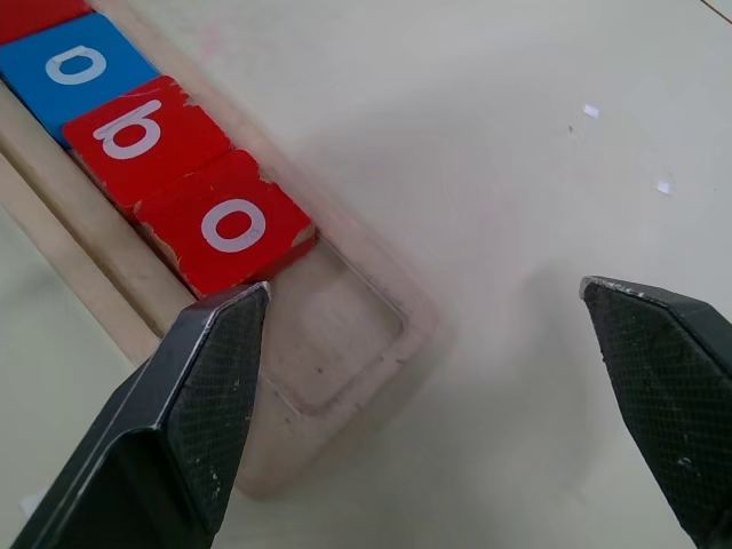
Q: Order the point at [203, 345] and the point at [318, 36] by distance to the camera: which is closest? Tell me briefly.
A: The nearer one is the point at [203, 345].
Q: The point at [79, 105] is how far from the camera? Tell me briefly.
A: I'd say 11.7 centimeters.
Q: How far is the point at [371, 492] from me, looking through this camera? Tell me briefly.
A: Its depth is about 9.6 centimeters.
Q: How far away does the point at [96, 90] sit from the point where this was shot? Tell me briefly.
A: Looks like 11.9 centimeters.
